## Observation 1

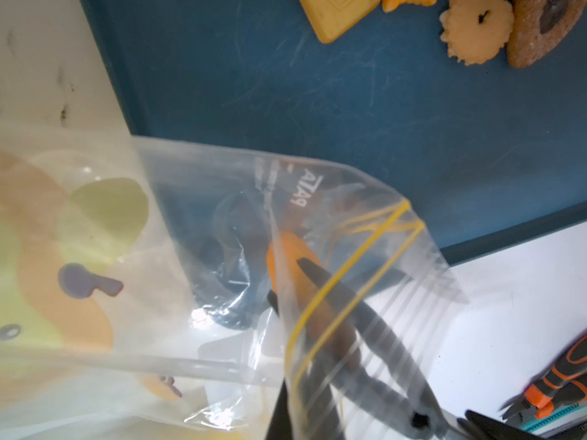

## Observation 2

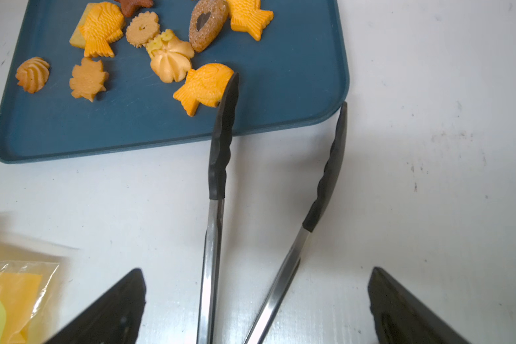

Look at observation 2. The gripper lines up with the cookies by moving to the left.
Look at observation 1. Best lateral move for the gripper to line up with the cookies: right.
